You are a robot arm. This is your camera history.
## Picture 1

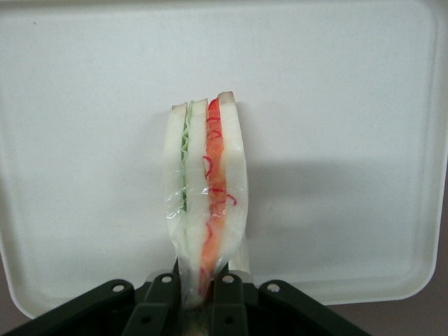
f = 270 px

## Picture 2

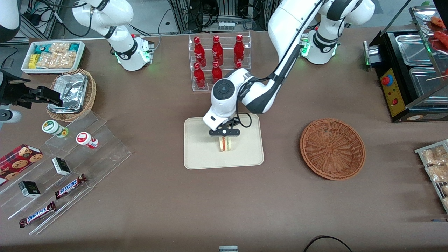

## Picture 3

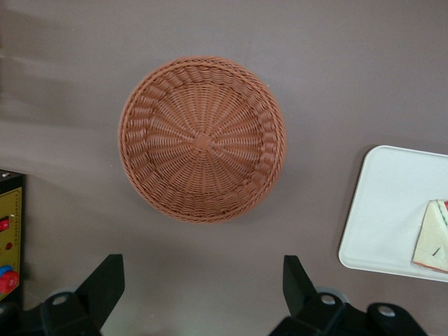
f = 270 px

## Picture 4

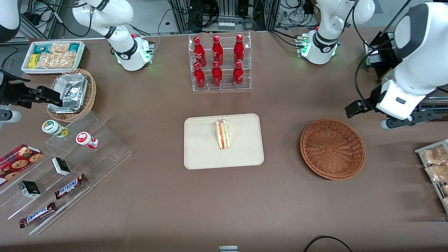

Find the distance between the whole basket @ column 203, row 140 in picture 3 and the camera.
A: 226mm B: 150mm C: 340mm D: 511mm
D: 511mm
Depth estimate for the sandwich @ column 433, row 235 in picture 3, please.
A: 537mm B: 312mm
A: 537mm
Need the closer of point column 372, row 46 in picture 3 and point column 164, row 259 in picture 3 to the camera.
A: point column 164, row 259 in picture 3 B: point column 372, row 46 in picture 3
B: point column 372, row 46 in picture 3
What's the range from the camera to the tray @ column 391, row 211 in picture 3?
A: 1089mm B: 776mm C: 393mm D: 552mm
D: 552mm
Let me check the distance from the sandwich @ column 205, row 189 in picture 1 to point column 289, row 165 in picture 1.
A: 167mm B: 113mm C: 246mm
B: 113mm
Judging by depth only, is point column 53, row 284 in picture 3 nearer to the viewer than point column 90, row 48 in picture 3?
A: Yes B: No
B: No
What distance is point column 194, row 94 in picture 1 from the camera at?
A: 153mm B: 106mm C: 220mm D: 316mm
C: 220mm
